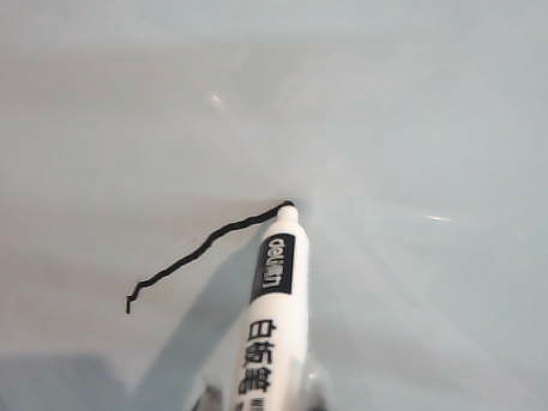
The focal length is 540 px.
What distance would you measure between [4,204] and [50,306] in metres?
0.056

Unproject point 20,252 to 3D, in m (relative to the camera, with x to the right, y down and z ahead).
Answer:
(-0.125, 0.023, 0.284)

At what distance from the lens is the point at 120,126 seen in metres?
0.231

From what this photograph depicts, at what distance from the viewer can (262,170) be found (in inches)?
8.02

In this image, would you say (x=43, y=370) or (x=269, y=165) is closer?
(x=269, y=165)

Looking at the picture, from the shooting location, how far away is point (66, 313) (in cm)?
27.2

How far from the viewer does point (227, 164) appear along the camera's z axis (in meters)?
0.210

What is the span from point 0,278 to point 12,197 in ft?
0.162

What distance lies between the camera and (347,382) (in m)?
0.194

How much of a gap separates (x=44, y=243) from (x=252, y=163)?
125 mm

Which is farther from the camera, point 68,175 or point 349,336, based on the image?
point 68,175

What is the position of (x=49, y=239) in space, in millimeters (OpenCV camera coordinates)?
(-105, 16, 268)

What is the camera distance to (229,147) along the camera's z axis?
0.684 feet

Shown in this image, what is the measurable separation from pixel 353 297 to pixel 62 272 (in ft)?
0.487

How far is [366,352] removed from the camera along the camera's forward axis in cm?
18.9

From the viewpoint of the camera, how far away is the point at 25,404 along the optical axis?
0.305 m

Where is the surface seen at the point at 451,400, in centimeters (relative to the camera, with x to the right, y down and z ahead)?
(5.9, 6.4, 17.9)

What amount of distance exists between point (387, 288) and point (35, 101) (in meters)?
0.180

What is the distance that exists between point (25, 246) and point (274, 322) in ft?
0.650

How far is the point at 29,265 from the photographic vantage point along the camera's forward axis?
0.282m
